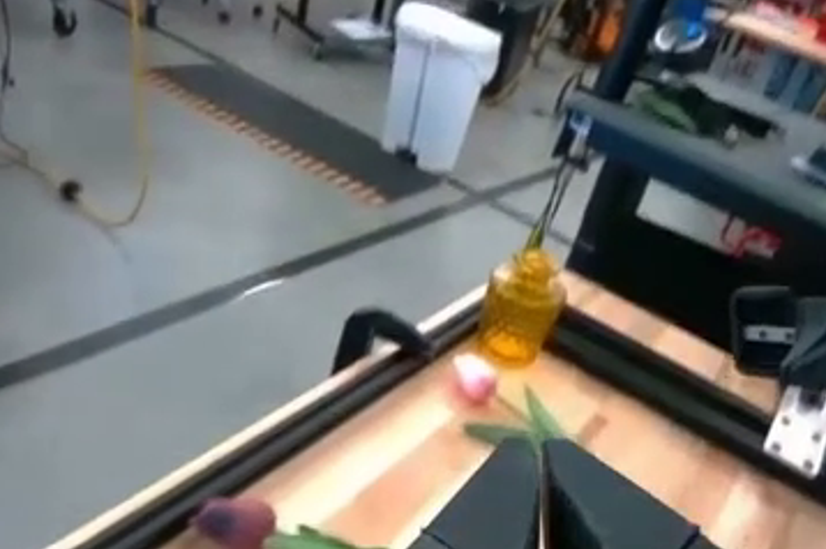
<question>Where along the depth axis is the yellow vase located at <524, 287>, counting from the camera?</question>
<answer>~68.1 centimeters</answer>
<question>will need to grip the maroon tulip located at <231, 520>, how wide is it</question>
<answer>~3.7 centimeters</answer>
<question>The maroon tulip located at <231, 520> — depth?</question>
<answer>~43.0 centimeters</answer>
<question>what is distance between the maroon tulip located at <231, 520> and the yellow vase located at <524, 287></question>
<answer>~34.7 centimeters</answer>
